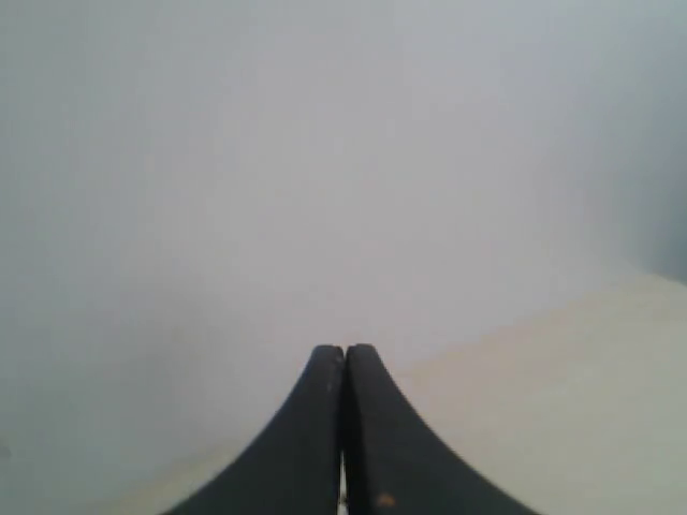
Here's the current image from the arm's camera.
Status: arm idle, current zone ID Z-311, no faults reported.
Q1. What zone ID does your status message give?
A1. Z-311

Q2. What's the depth to pixel (x=243, y=438), in m? Number only.
A2. 0.690

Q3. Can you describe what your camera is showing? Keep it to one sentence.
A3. A blurry view shows the dark, pointed fingers of my gripper in front of a plain grey-white background and a pale beige surface.

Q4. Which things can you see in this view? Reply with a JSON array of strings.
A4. ["dark gripper fingers", "plain grey-white background", "pale beige surface"]

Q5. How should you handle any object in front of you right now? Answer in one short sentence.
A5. I can't see a clear object to handle, so I should move the camera for a better view before grasping anything.

